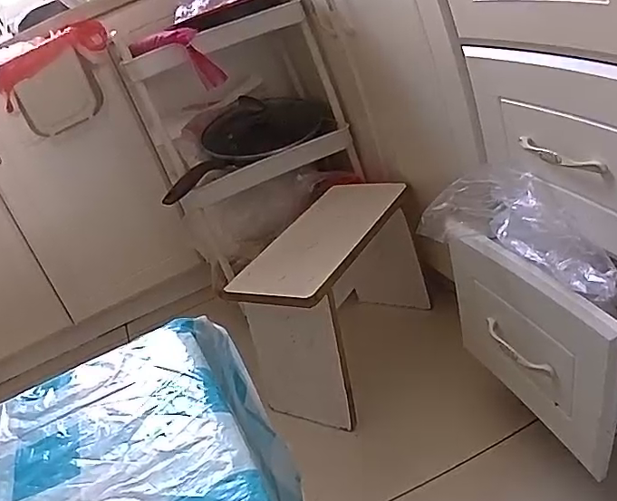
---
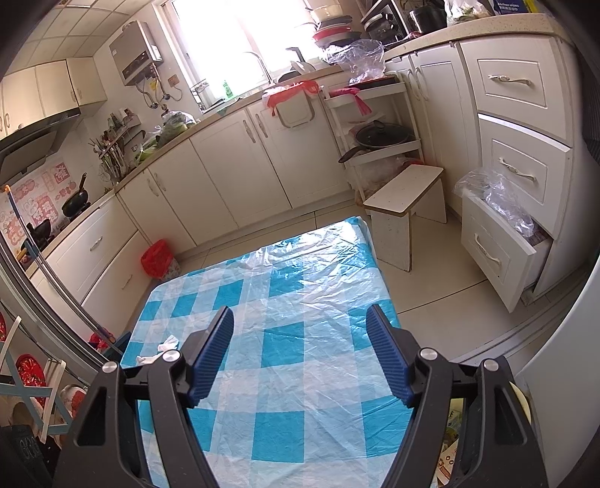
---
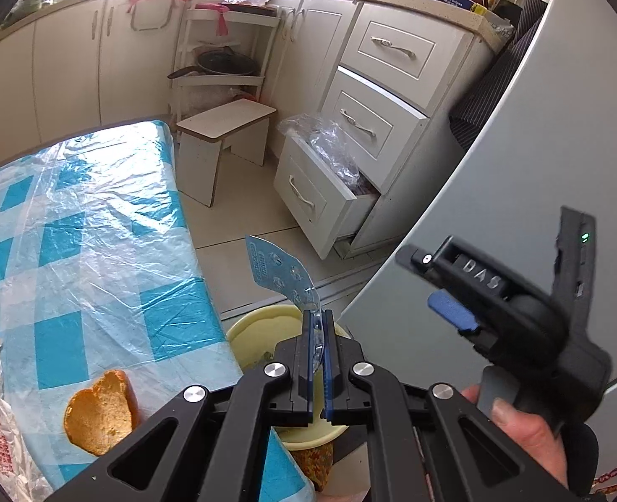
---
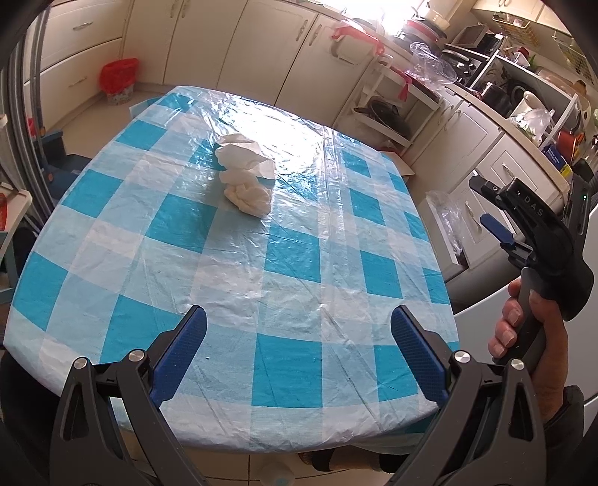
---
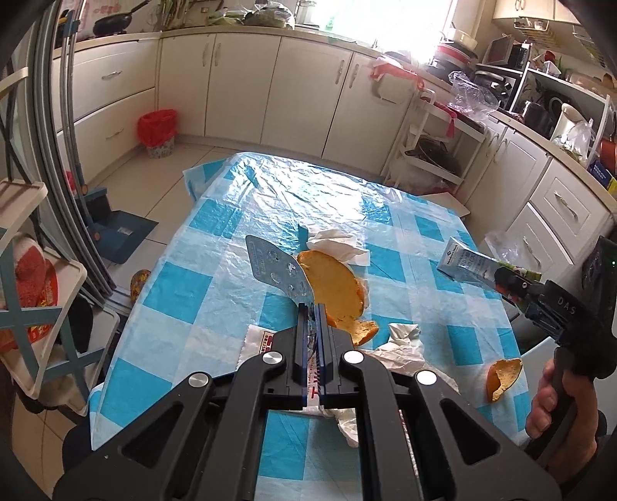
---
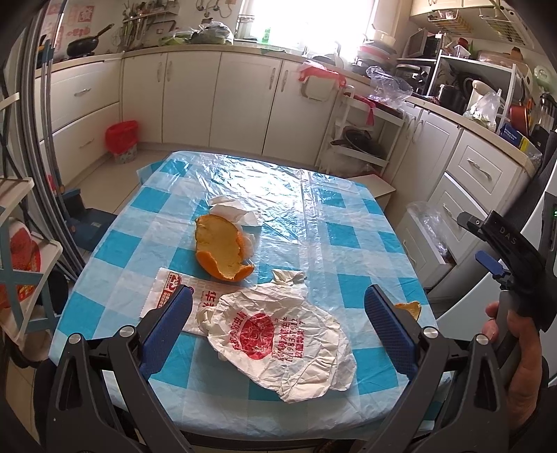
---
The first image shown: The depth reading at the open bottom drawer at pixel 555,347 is 59 centimetres.
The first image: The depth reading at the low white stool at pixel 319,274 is 80 centimetres.
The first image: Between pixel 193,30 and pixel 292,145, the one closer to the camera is pixel 193,30.
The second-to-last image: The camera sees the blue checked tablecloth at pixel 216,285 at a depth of 22 centimetres.
